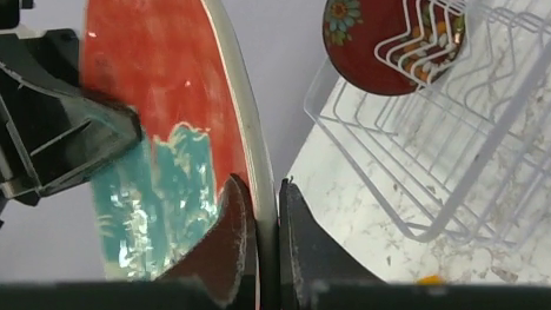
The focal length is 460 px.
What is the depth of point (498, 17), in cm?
48.8
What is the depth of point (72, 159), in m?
0.267
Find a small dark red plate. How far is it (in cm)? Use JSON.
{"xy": [378, 19], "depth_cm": 52.2}
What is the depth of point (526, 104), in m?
0.411
